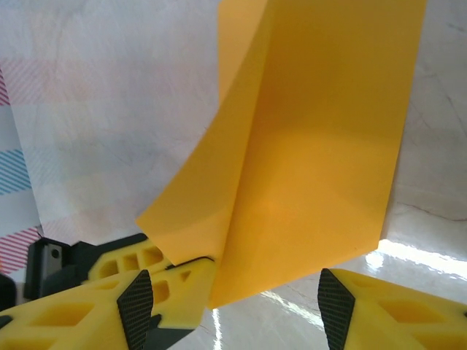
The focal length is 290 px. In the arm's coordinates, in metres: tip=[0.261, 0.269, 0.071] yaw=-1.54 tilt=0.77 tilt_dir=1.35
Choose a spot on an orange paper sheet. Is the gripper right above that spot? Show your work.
Orange paper sheet: pixel (279, 195)
Spot straight below the gripper: (320, 224)
Gap right in the image ~ -0.023 m
Gap up in the image ~ 0.010 m
Image right, in the arm's axes = (cos(yaw), sin(yaw)) = (cos(-1.54), sin(-1.54)) = (0.031, -1.000)
Image up, in the arm's axes = (-sin(yaw), cos(yaw)) = (1.000, 0.031)
Move = gap right * image right + gap up * image up = -0.023 * (0.031, -1.000) + 0.010 * (1.000, 0.031) = (0.009, 0.023) m
Target = tip + move = (0.261, 0.269) + (0.009, 0.023) = (0.270, 0.292) m
Length of the move = sqrt(0.009**2 + 0.023**2) = 0.025 m
Lined up (within 0.02 m)? 0.025 >= 0.02, so no
